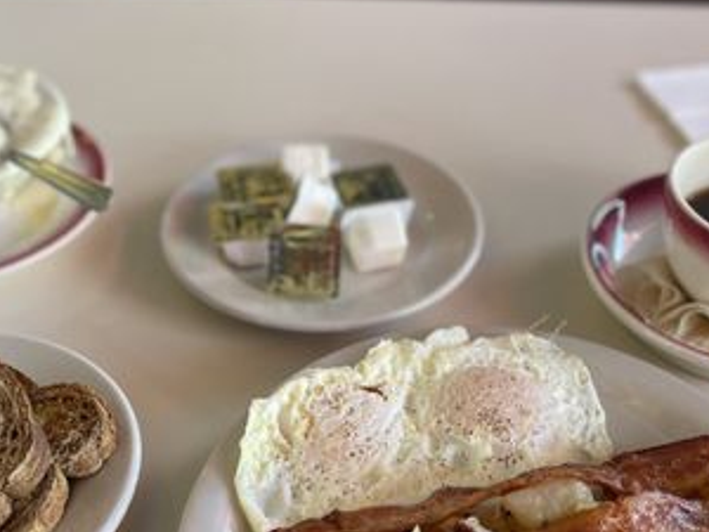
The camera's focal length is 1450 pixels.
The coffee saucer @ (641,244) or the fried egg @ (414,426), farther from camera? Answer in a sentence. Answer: In this photo, of the coffee saucer @ (641,244) and the fried egg @ (414,426), the more distant one is the coffee saucer.
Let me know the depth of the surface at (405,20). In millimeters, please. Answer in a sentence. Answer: Seen from the camera, the surface at (405,20) lies at a depth of 818 millimeters.
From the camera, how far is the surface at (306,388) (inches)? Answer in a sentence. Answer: The depth of the surface at (306,388) is 21.4 inches.
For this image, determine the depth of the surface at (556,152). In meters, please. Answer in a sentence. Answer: From the lens, the surface at (556,152) is about 0.713 meters away.
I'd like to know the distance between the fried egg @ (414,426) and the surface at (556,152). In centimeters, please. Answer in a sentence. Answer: Measured in 3D, the distance from the fried egg @ (414,426) to the surface at (556,152) is 23.0 centimeters.
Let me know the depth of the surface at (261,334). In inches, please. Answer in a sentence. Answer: The camera sees the surface at (261,334) at a depth of 23.9 inches.
